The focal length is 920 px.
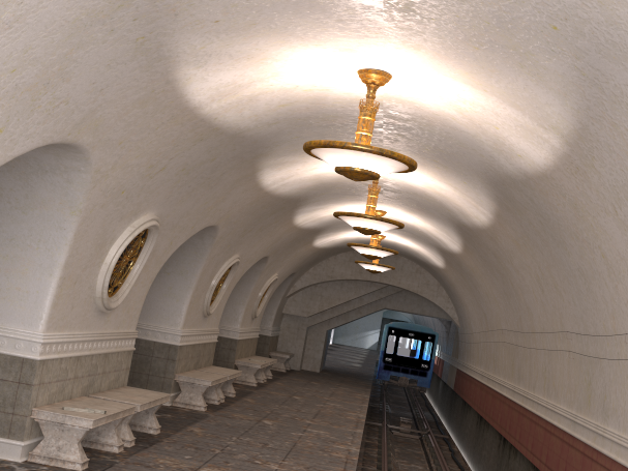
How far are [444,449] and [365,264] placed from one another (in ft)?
17.6

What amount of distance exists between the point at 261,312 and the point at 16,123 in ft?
56.8

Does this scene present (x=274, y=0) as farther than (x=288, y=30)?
No

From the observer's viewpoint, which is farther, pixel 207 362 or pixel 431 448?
pixel 431 448

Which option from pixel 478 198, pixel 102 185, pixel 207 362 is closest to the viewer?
pixel 102 185

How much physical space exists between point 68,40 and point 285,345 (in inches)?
918

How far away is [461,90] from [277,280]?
15906 millimetres

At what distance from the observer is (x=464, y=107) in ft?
27.0

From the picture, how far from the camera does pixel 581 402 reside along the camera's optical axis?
409 inches

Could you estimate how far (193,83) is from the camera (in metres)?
7.72

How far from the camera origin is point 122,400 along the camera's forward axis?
10462 millimetres

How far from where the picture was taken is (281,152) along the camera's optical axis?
11378 mm

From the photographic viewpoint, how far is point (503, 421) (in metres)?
16.3

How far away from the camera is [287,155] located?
11.6m

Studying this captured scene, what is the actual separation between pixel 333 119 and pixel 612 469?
4.60m

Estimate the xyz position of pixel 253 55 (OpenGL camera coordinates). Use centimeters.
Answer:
(-48, 144, -748)

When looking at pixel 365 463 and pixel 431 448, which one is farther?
pixel 431 448

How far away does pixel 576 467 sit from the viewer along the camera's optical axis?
1016 cm

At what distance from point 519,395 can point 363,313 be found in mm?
14675

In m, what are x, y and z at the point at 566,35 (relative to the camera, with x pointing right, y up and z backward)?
(1.51, 1.19, -5.53)

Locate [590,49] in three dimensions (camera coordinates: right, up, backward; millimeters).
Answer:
(1640, 1103, -5462)

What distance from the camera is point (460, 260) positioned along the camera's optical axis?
1857 centimetres

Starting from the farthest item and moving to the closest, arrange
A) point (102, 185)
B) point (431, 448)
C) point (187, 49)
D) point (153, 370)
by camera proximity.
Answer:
1. point (431, 448)
2. point (153, 370)
3. point (102, 185)
4. point (187, 49)
